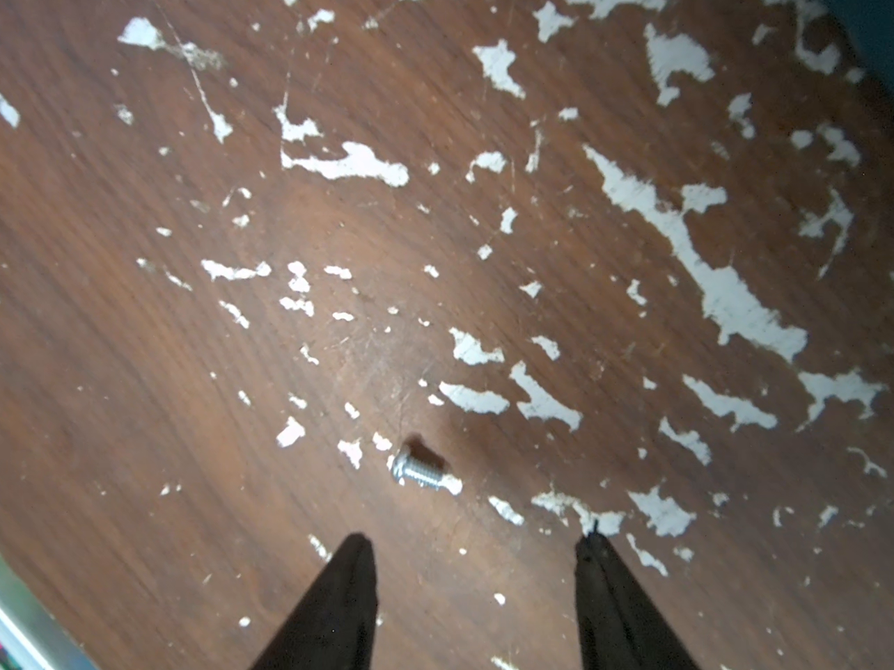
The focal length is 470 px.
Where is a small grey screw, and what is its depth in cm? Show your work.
Location: (409, 467)
Opposite edges: (395, 458), (438, 488)
Size in the image = √((438 - 395)² + (488 - 458)²) = 52 px
True size ≈ 1.4 cm
Distance = focal length · true size / size in the image = 470 · 1.4 / 52 = 12.7 cm
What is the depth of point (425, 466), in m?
0.126
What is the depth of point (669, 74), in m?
0.109
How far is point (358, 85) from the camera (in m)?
0.119
